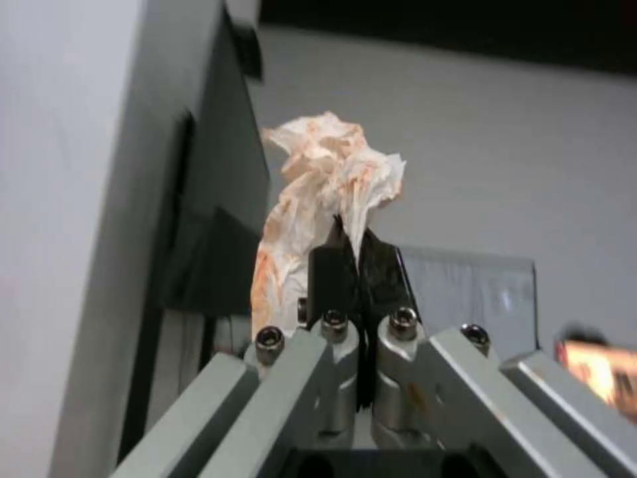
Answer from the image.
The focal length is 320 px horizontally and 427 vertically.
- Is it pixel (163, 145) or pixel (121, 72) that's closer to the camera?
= pixel (121, 72)
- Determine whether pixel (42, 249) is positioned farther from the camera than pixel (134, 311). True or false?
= False.
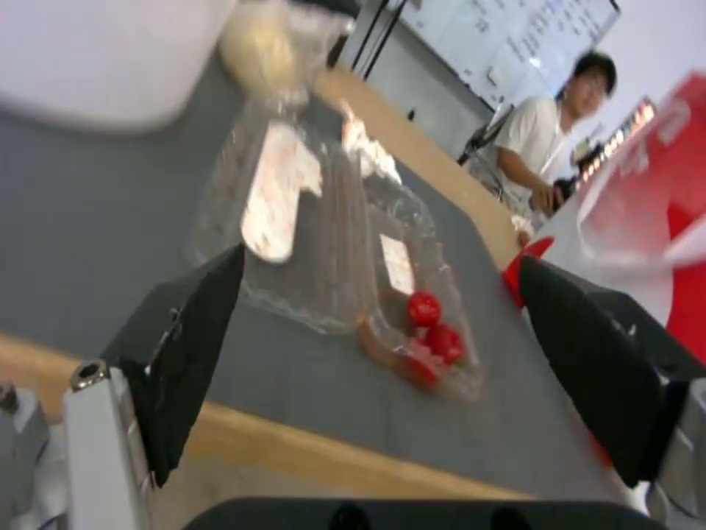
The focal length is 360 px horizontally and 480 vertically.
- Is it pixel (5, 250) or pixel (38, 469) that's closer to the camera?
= pixel (38, 469)
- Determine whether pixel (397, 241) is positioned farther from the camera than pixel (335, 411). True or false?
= True.
